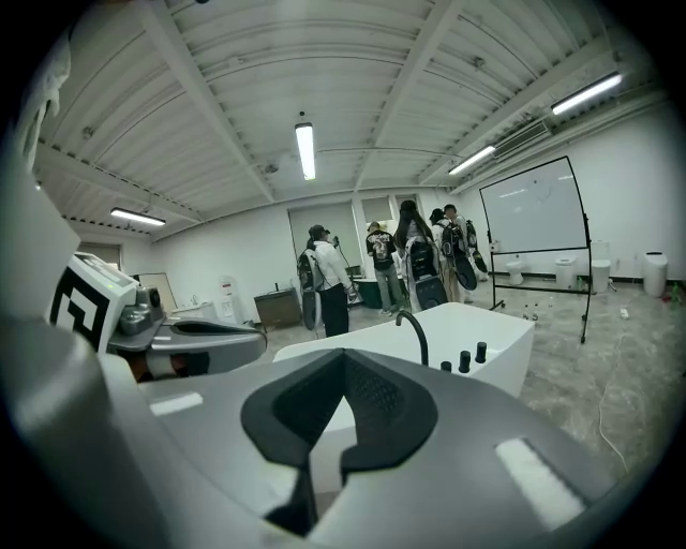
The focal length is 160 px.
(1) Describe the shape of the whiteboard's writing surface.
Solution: The whiteboard's writing surface is rectangular.
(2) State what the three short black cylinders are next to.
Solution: They are next to the curved black faucet on the edge of the white tub.
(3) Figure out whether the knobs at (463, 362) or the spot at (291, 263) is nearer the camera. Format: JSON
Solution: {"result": "knobs at (463, 362)"}
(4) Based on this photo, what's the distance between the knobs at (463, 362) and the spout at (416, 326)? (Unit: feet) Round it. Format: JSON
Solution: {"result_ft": 1}
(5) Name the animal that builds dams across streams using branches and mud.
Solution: The beaver
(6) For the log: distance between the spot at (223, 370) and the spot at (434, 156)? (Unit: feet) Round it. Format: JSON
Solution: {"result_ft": 13}
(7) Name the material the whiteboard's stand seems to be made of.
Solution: The stand seems to be made of black metal.
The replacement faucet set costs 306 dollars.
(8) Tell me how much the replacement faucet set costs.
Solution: The replacement faucet set costs 306 dollars.
